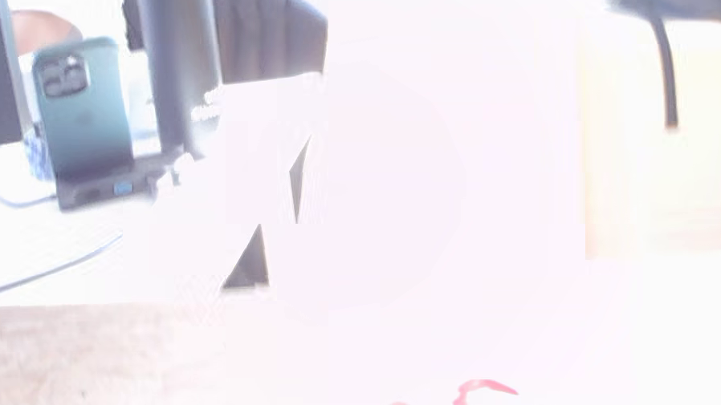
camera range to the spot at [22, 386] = 49 centimetres
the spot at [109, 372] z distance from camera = 51 centimetres
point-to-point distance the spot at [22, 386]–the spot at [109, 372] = 5 centimetres
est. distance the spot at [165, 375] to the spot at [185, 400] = 3 centimetres
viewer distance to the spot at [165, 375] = 50 centimetres
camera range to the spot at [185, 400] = 47 centimetres
